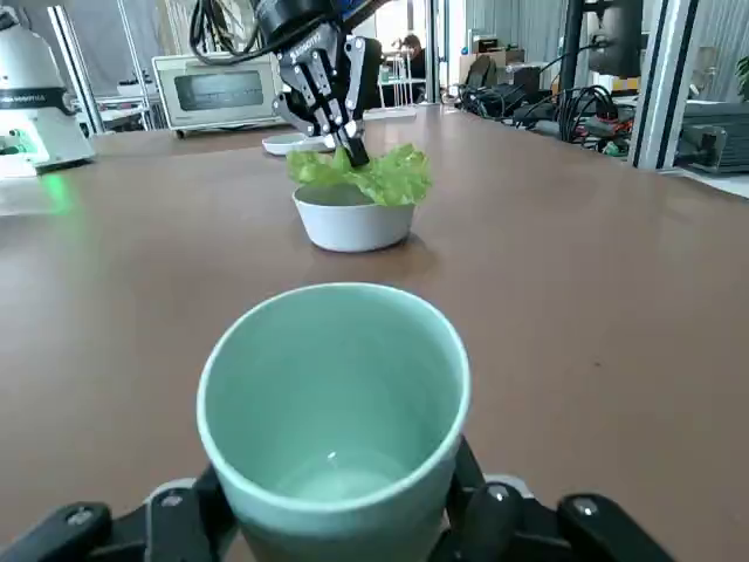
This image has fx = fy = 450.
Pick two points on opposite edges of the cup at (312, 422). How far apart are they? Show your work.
Physical size ≈ 6.3 cm
Opposite edges: (198, 422), (464, 422)
Apparent size = 464 − 198 = 266 px
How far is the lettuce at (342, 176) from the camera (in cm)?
40.1
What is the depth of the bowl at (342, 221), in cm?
40.1
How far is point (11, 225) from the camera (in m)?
0.558
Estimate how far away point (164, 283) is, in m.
0.374
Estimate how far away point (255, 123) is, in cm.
126.5
